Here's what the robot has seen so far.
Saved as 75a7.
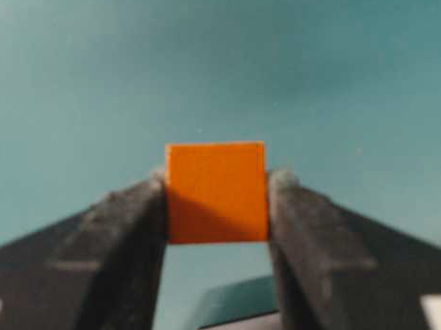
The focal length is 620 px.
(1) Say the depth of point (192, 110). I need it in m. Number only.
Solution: 0.318
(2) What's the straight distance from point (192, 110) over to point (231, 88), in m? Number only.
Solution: 0.023
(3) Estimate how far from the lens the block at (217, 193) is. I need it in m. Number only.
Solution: 0.146
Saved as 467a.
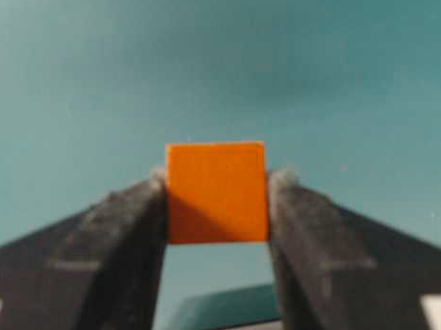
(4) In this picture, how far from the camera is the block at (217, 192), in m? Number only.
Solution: 0.146
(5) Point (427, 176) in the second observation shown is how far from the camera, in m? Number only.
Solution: 0.306
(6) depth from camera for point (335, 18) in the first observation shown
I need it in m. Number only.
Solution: 0.309
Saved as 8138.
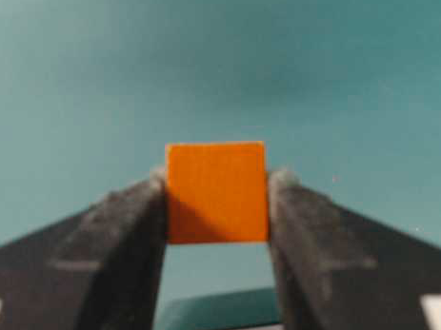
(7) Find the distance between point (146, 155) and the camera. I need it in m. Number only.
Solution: 0.324
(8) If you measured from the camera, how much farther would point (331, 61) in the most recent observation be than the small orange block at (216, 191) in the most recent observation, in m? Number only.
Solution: 0.176
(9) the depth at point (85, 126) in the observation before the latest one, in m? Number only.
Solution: 0.327
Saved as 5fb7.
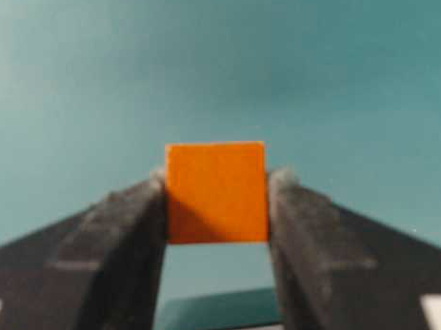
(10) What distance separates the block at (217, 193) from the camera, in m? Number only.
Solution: 0.147
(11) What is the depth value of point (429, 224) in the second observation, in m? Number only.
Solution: 0.304
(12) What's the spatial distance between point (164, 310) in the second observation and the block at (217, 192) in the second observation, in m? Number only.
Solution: 0.185
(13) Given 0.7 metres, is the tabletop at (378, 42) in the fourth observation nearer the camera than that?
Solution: yes
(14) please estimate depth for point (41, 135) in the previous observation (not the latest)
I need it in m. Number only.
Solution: 0.329
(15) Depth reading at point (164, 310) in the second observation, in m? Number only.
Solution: 0.316
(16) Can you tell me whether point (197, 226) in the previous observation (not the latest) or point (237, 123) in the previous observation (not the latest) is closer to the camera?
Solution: point (197, 226) in the previous observation (not the latest)
